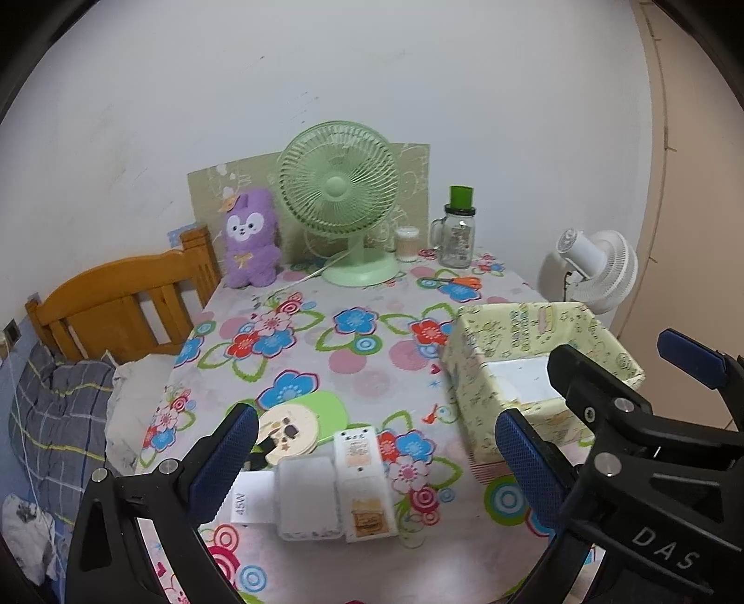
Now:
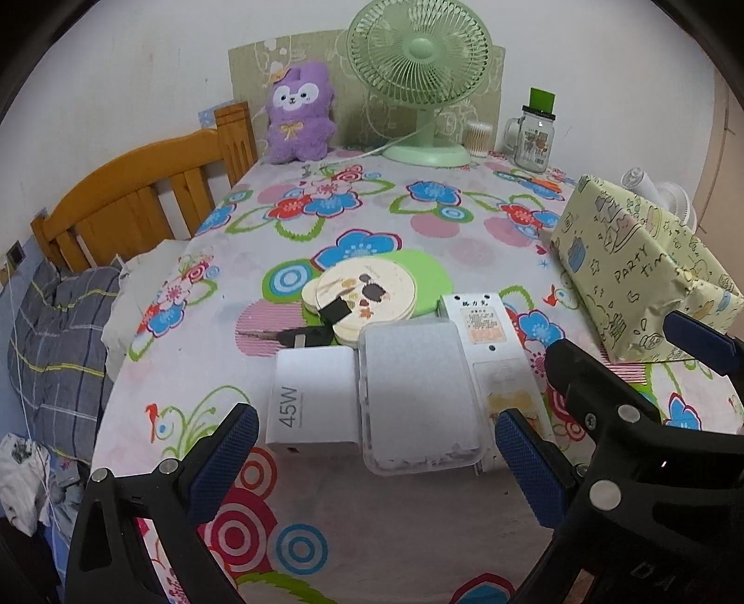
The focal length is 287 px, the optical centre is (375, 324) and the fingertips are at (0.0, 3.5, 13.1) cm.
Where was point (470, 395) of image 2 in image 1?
[334, 501]
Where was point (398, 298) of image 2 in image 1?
[305, 436]
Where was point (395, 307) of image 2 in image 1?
[302, 443]
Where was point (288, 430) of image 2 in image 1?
[241, 516]
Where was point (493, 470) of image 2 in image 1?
[353, 542]
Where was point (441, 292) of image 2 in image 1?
[336, 427]
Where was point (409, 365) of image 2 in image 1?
[302, 483]
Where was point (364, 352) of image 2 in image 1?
[279, 475]
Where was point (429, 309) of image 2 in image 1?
[328, 439]
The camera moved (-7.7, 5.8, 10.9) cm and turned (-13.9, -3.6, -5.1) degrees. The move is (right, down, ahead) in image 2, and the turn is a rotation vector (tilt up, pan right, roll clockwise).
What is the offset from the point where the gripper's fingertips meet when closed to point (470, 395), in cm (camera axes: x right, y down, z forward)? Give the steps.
Match in image 1: (334, 501)
Lens distortion: too large to triangulate
Depth by eye ≈ 13.4 cm
Right of the camera ≈ 4.7 cm
Down from the camera ≈ 3.5 cm
Offset = (right, down, depth) − fingertips = (4.7, 3.5, 13.4) − (0.0, 3.5, 13.1) = (4.7, 0.0, 0.3) cm
If I closed now, would that point be between the fingertips? maybe
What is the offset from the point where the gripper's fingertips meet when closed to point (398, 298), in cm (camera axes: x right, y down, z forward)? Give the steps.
Match in image 1: (305, 436)
Lens distortion: too large to triangulate
Depth by eye ≈ 19.6 cm
Right of the camera = (x − centre x) × depth / focal length = (398 − 375) × 19.6 / 287 = 1.6 cm
Down from the camera = (y − centre y) × depth / focal length = (298 − 324) × 19.6 / 287 = -1.8 cm
Offset = (right, down, depth) − fingertips = (1.6, -1.8, 19.6) − (0.0, 3.5, 13.1) = (1.6, -5.3, 6.5) cm
If I closed now, would that point be between the fingertips? no
